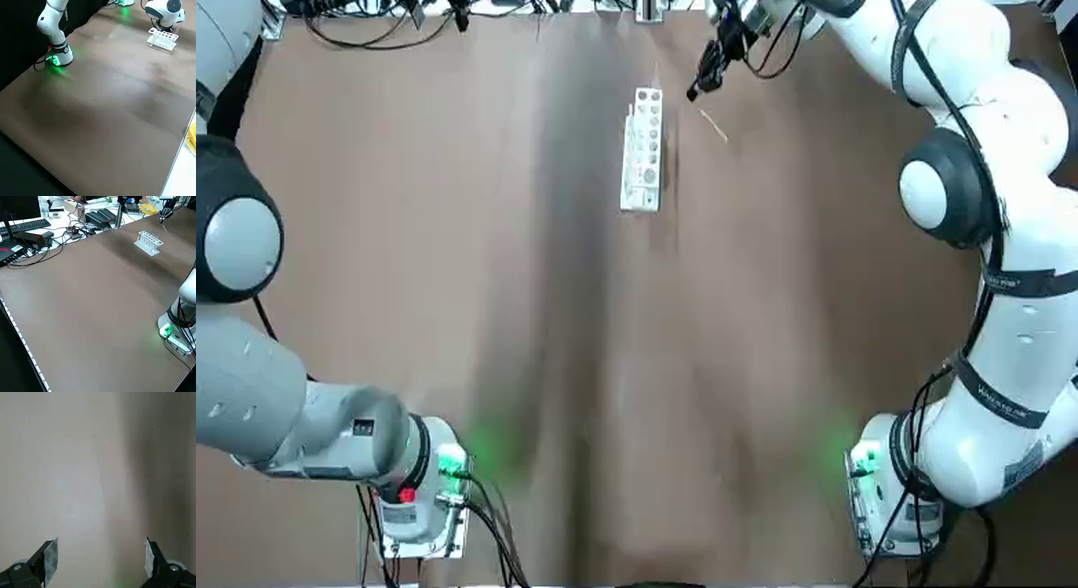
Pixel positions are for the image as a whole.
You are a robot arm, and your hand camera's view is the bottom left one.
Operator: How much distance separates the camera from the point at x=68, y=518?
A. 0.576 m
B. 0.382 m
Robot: A
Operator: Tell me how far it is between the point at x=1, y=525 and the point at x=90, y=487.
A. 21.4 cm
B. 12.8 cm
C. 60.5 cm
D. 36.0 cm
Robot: D
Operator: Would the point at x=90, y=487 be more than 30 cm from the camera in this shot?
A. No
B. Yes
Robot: B
